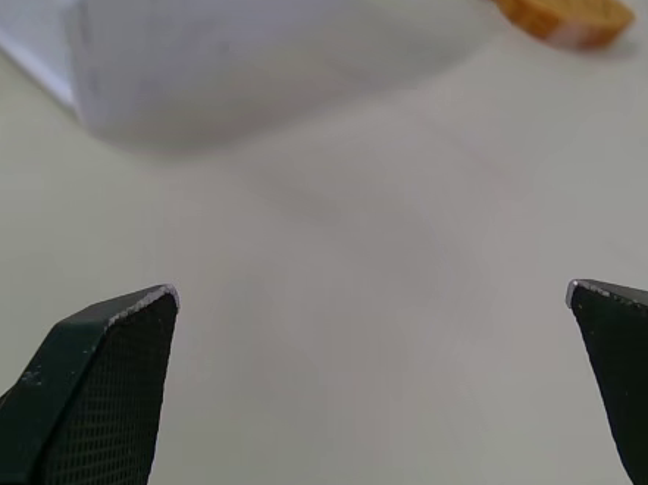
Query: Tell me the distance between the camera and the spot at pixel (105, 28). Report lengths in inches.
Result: 9.6
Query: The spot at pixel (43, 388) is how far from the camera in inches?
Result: 2.5
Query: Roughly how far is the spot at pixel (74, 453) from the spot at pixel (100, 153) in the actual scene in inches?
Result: 9.1
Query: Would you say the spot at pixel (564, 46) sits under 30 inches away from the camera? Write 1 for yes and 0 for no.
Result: 1
